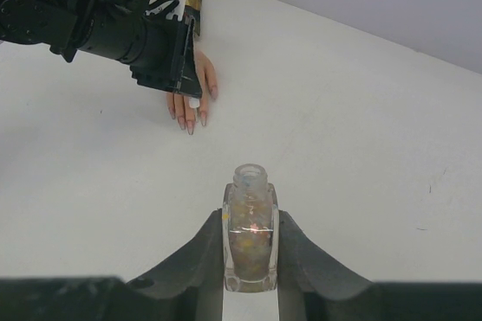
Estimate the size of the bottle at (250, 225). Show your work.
Physical size ~ 4.8 cm
Edge pixels: (250, 164), (250, 292)
Apparent size = 292 - 164 = 128 px
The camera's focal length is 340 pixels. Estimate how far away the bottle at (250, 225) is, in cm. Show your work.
Depth = focal length * physical size / apparent size = 340 * 4.8 / 128 = 12.8 cm
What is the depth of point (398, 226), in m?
0.456
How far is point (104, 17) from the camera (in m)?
0.322
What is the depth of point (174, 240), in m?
0.444
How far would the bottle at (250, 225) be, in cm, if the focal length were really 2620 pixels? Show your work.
Depth = focal length * physical size / apparent size = 2620 * 4.8 / 128 = 98.2 cm
